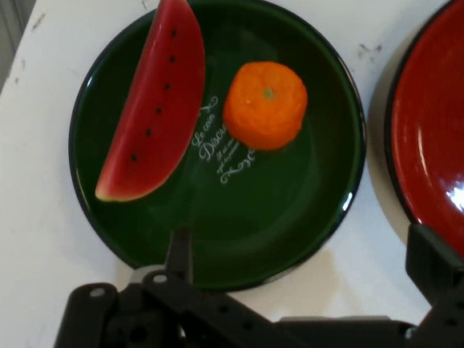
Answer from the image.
the orange est. width - 0.057 m
the watermelon slice maximum length - 0.140 m
straight-line distance the green plate at (287, 203) to the watermelon slice at (156, 99) - 0.126 m
